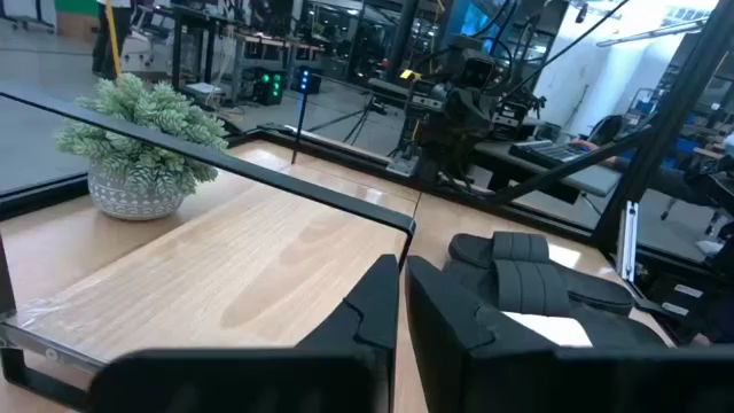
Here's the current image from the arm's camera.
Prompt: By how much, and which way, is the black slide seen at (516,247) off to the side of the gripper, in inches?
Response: My estimate is 6.7 in right.

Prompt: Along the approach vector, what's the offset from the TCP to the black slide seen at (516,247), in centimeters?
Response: 32.2 cm or so.

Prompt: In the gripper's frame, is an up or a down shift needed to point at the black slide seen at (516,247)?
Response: You'd move down.

